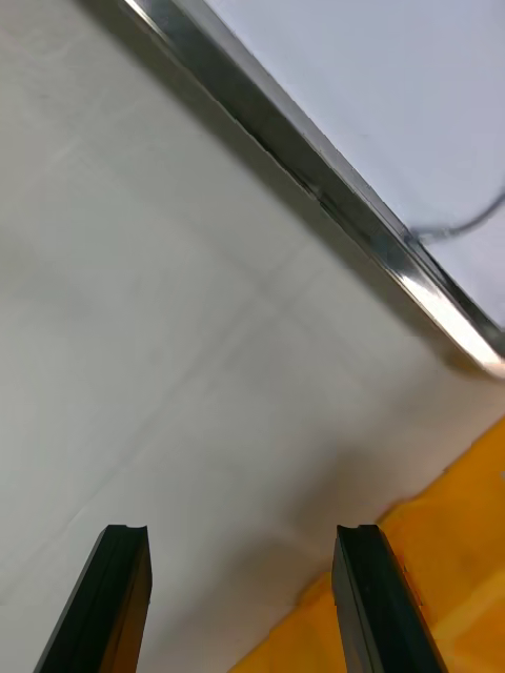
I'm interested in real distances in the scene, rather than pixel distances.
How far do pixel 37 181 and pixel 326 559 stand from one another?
25.3 cm

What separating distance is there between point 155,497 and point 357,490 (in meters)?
0.11

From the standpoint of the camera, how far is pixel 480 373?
0.727 feet

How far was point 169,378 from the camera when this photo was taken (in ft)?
0.62

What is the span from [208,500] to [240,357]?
83mm

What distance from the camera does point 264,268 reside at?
0.591 feet

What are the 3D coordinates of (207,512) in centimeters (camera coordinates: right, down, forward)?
(-1.9, 9.4, 22.1)

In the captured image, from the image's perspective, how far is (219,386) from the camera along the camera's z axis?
19.5cm

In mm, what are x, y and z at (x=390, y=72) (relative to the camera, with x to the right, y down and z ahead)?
(57, -102, 159)

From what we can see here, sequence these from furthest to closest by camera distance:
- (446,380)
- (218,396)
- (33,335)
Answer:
(446,380) → (218,396) → (33,335)

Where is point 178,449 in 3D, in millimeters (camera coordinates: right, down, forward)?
(-32, 56, 204)

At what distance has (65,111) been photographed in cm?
14.6

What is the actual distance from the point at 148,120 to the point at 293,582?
26.1 centimetres

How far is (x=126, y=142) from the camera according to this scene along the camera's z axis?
0.503 feet

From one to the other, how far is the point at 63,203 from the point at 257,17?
97 millimetres

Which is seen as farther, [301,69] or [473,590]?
[473,590]

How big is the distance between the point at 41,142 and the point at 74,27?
39 mm

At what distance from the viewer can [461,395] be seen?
225mm

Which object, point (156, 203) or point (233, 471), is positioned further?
point (233, 471)

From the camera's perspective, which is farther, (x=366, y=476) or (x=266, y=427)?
(x=366, y=476)

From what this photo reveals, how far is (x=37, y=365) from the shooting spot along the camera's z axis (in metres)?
0.18

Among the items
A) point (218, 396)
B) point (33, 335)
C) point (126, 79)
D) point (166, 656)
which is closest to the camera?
point (126, 79)

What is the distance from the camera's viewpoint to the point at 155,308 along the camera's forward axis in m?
0.18
